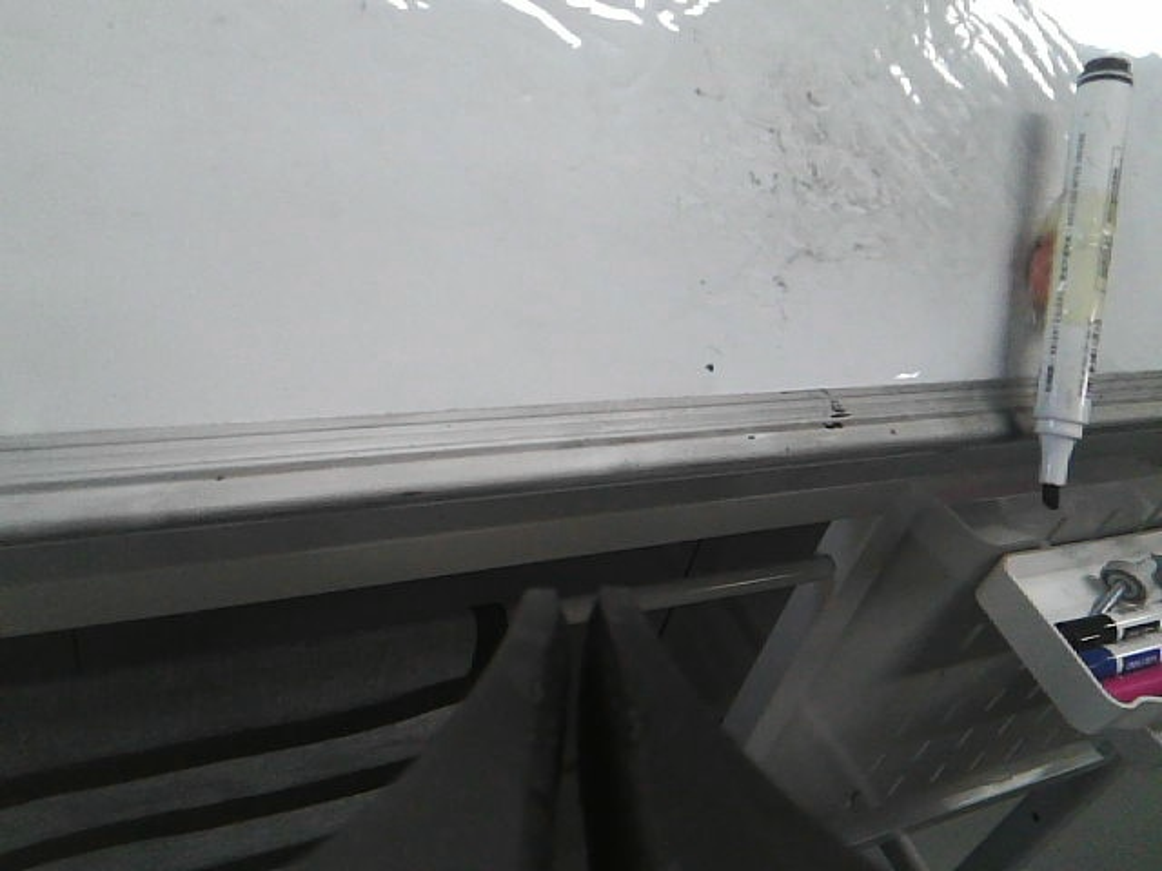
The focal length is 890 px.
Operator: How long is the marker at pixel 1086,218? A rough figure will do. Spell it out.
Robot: fourteen centimetres
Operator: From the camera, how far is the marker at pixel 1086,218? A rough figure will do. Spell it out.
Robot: twenty-eight centimetres
